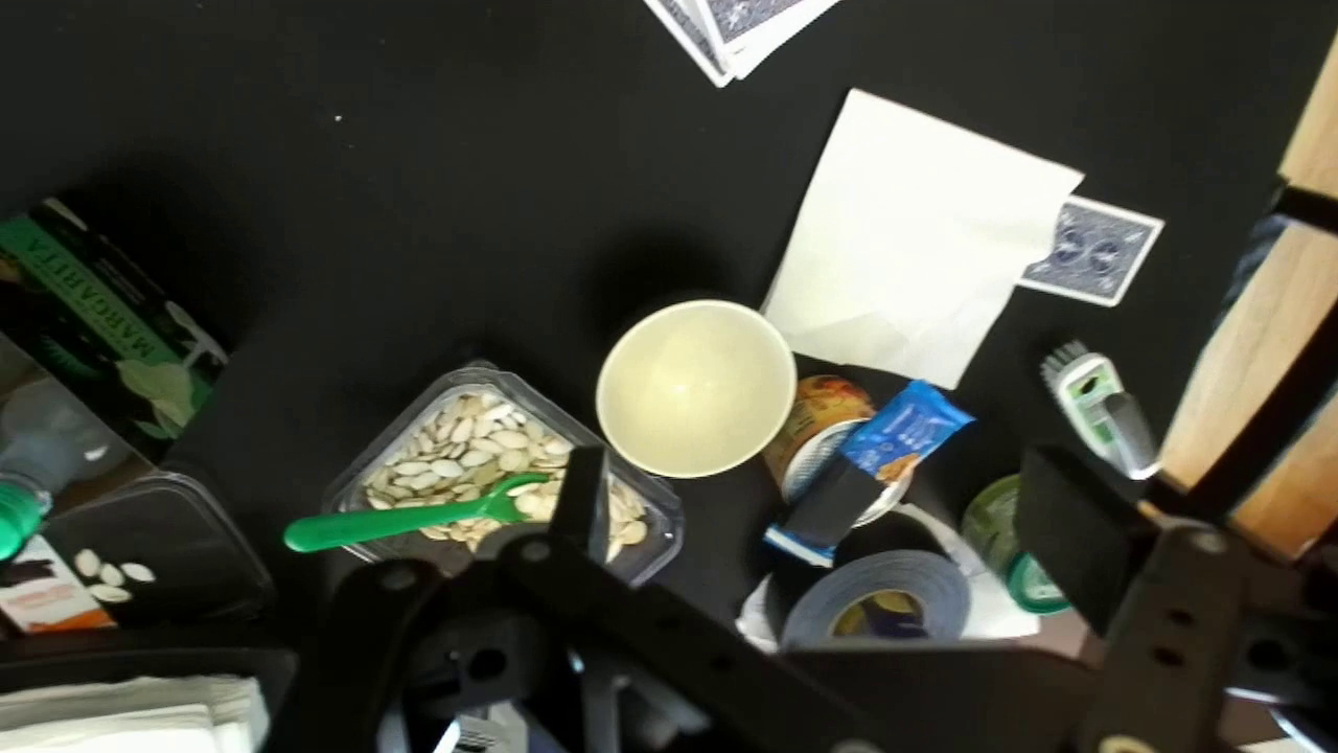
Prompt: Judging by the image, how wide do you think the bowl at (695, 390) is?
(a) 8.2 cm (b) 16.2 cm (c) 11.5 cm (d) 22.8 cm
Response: c

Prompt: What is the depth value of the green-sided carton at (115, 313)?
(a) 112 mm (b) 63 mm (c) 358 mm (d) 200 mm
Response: c

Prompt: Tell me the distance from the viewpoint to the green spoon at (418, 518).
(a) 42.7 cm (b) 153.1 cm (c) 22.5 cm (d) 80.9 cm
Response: a

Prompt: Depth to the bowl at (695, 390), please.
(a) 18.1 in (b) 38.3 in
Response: a

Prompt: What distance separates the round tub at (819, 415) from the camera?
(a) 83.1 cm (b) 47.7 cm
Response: b

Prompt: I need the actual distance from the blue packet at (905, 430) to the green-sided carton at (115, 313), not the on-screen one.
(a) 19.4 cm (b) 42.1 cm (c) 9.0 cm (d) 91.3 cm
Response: b

